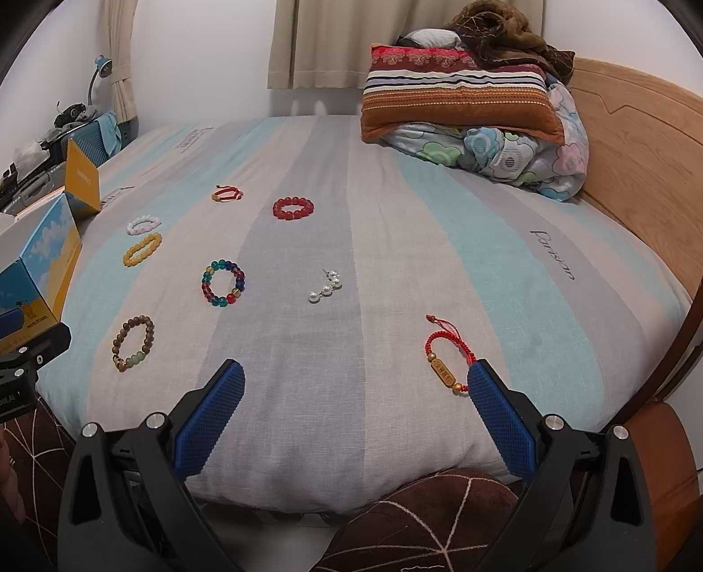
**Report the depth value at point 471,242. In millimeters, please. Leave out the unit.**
395

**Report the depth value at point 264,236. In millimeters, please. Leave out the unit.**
374

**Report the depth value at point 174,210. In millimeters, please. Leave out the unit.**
437

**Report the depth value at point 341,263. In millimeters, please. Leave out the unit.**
338

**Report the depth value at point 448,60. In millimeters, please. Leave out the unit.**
658

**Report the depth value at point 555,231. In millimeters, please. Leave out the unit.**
453

